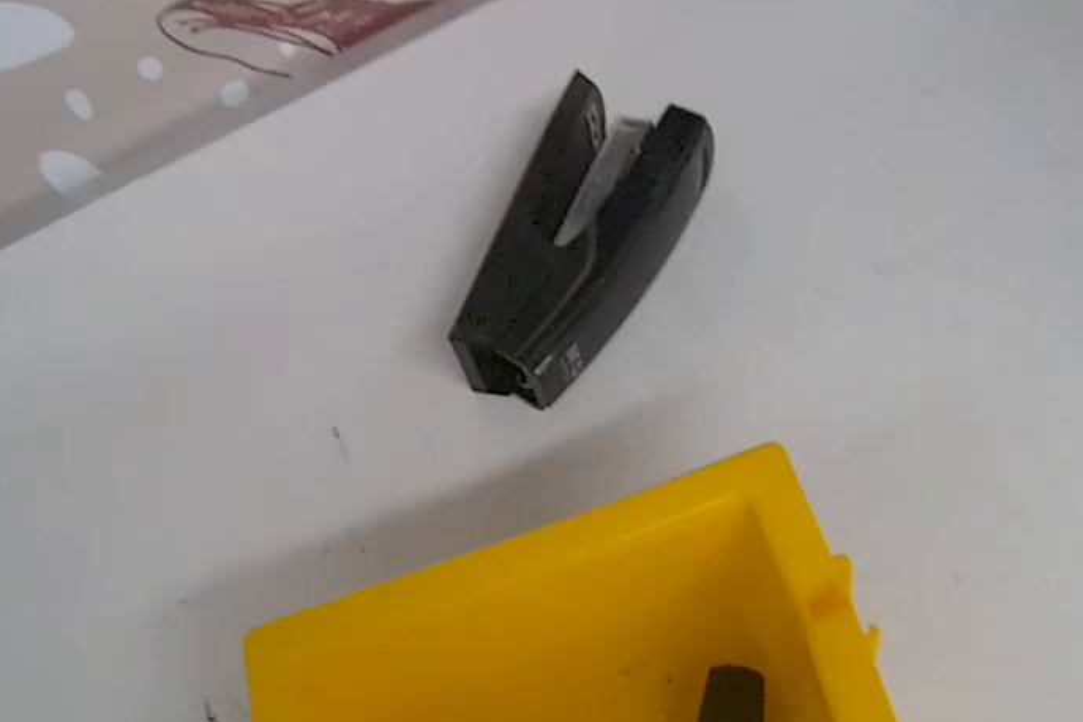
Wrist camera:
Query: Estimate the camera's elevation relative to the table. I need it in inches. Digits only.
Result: 10.7
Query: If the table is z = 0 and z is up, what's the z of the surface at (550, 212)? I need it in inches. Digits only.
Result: 1.0
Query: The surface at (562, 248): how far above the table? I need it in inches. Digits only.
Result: 1.0
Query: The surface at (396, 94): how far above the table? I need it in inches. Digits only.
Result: 0.0
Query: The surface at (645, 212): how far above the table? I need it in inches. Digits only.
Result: 1.0
